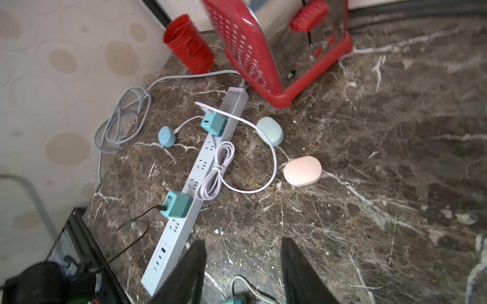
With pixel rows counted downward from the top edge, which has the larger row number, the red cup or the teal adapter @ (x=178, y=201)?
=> The teal adapter.
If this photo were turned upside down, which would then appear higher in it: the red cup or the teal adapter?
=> The teal adapter.
